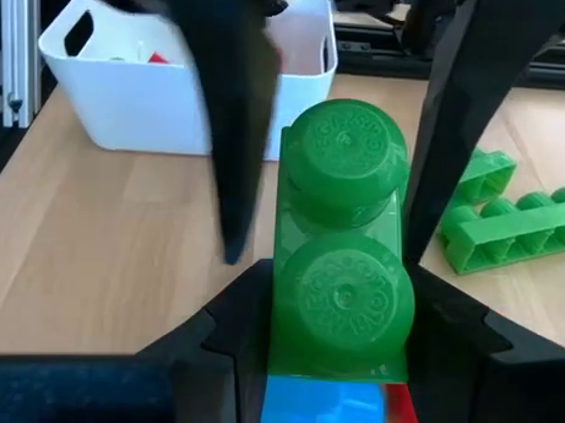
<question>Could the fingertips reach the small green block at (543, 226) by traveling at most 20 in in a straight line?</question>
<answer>Yes</answer>
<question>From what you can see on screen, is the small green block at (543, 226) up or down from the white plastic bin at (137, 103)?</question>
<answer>down</answer>
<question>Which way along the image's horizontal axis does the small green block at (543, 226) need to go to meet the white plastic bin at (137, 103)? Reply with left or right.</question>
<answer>left</answer>
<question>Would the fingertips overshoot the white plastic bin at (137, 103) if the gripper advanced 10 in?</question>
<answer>Yes</answer>
